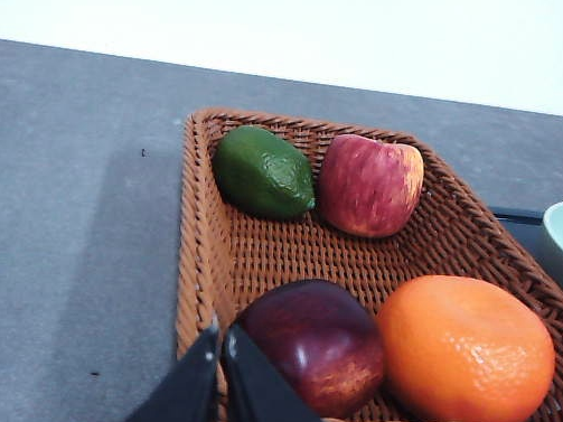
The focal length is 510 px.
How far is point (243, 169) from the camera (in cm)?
35.6
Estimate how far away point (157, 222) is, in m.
0.374
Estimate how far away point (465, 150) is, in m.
0.601
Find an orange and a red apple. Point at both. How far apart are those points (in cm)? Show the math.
Orange: pixel (467, 349), depth ≈ 21.1 cm
Red apple: pixel (371, 180), depth ≈ 33.5 cm
Gap in the image plane ≈ 8.0 cm
Depth gap = 33.5 - 21.1 = 12.4 cm
Straight-line distance = √(gap in the image plane² + depth gap²) = √(8.0² + 12.4²) = 14.8 cm
